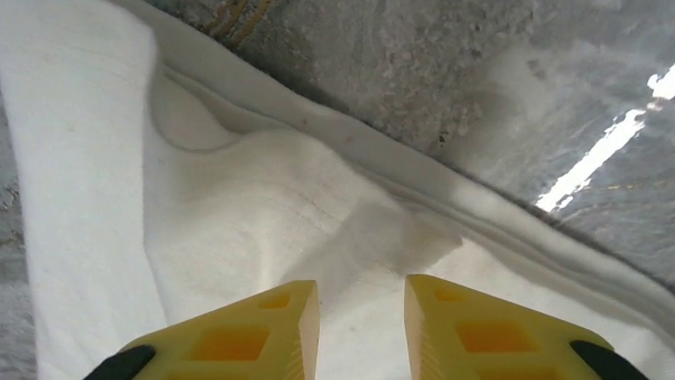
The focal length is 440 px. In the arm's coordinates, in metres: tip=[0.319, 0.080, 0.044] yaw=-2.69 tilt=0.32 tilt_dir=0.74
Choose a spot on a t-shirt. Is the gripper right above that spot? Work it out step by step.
T-shirt: pixel (279, 235)
Where the gripper would land: (385, 233)
Error right in the image ≈ -0.028 m
Error up in the image ≈ -0.003 m
Image right, in the arm's axes = (cos(yaw), sin(yaw)) = (cos(-2.69), sin(-2.69)) = (-0.900, -0.436)
Image up, in the arm's axes = (-sin(yaw), cos(yaw)) = (0.436, -0.900)
Move = error right × image right + error up × image up = -0.028 × (-0.900, -0.436) + (-0.003) × (0.436, -0.900) = (0.024, 0.015) m
Goal = tip + move = (0.319, 0.080) + (0.024, 0.015) = (0.343, 0.095) m
Length of the move = √(0.024² + 0.015²) = 0.028 m
Lined up (within 0.02 m)? 0.028 ≥ 0.02, so no
